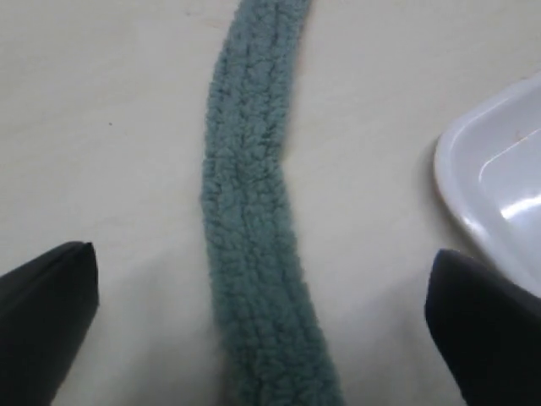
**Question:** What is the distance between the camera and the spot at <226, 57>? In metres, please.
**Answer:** 0.185

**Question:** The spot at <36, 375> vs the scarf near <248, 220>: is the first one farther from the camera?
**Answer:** no

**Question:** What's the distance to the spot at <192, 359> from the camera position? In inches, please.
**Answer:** 6.0

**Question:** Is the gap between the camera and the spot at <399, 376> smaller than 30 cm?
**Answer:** yes

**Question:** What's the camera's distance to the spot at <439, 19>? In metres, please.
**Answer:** 0.196

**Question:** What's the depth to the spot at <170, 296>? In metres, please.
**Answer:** 0.162

